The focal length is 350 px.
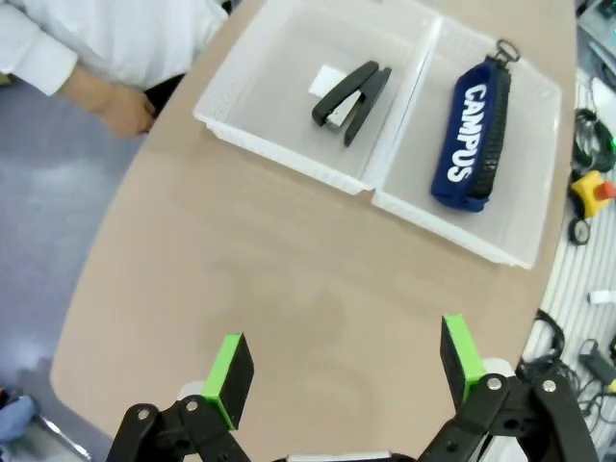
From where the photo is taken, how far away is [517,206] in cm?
42.0

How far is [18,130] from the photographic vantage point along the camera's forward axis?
1.330m

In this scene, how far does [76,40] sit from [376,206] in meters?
0.484

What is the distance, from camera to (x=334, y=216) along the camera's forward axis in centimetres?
42.6

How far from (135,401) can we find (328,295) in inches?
11.42

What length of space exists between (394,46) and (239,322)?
1.458ft

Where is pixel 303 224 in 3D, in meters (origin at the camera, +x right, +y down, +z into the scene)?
(-0.006, -0.014, 0.422)

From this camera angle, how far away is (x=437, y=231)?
1.398 ft

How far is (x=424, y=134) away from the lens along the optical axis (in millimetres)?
445

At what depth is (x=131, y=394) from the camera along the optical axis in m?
0.380

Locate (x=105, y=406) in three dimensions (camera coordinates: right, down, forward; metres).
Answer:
(-0.273, 0.229, 0.374)

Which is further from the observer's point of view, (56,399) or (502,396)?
(56,399)

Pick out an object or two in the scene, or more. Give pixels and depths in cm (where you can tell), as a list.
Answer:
- stapler (351, 93): 42.1 cm
- pouch (472, 135)

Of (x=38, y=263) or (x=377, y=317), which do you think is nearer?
(x=377, y=317)

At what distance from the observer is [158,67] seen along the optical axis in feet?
1.618

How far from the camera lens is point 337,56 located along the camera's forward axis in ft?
1.484

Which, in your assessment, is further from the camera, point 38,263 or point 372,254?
point 38,263

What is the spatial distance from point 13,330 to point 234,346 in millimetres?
1812
